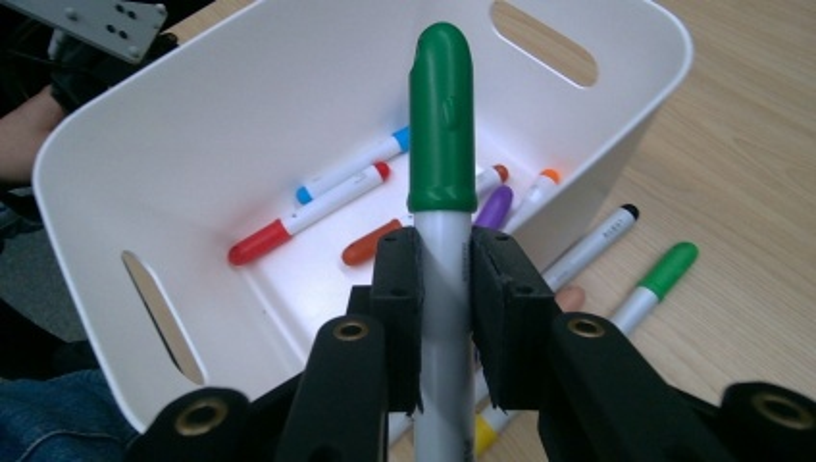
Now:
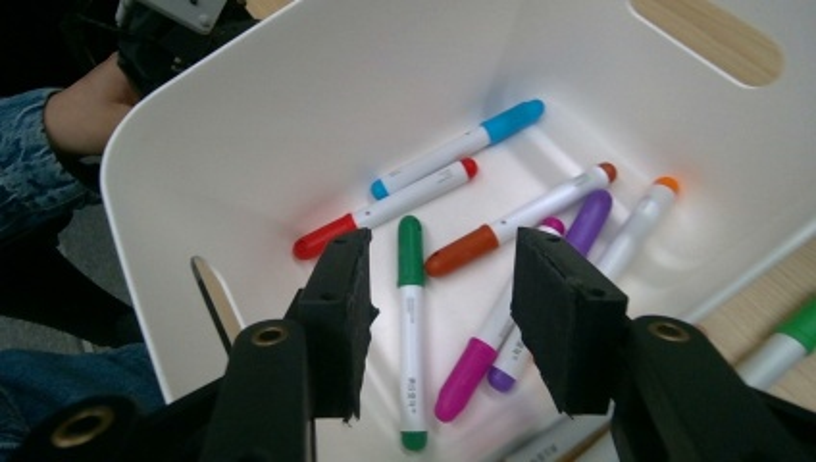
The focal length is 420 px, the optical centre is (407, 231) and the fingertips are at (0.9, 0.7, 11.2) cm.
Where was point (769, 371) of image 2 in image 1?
[632, 318]
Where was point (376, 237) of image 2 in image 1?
[304, 237]
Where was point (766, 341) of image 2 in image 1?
[631, 295]
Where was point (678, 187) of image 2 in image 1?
[557, 177]
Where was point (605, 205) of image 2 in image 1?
[506, 198]
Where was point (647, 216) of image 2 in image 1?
[534, 202]
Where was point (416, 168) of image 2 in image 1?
[335, 174]
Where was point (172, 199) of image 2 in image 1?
[105, 205]
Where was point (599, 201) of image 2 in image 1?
[500, 196]
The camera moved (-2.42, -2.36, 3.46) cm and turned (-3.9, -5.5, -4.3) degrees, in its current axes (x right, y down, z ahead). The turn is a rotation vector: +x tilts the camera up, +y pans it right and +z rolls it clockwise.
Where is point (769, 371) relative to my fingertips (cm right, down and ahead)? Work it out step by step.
In image 1: (632, 318)
Lens distortion: small
Corrected for the turn = (632, 318) rotated by (3.9, 5.5, 4.3) degrees = (677, 312)
Shift in x = 677 - 769 = -92 px
Pixels from centre = 677 - 407 = 270 px
Depth = (focal length · move right - pixels from centre · move ahead) / shift = (420 · (-2.42) - 270 · 3.46) / (-92) = (-1016.4 - 934.2) / (-92) = -1950.6 / (-92) = 21.2 cm
Right of the camera ≈ 18.5 cm
Down from the camera ≈ 7.2 cm
From the fingertips = (right, down, depth) - fingertips = (18.5, 7.2, 21.2) - (0.9, 0.7, 11.2) = (17.6, 6.5, 10.0) cm
Between the fingers? no
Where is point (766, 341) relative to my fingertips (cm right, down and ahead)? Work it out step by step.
In image 1: (631, 295)
Lens distortion: small
Corrected for the turn = (631, 295) rotated by (3.9, 5.5, 4.3) degrees = (678, 288)
Shift in x = 678 - 766 = -88 px
Pixels from centre = 678 - 407 = 271 px
Depth = (focal length · move right - pixels from centre · move ahead) / shift = (420 · (-2.42) - 271 · 3.46) / (-88) = (-1016.4 - 937.66) / (-88) = -1954.06 / (-88) = 22.2 cm
Right of the camera ≈ 19.2 cm
Down from the camera ≈ 5.9 cm
From the fingertips = (right, down, depth) - fingertips = (19.2, 5.9, 22.2) - (0.9, 0.7, 11.2) = (18.3, 5.2, 11.0) cm
Between the fingers? no
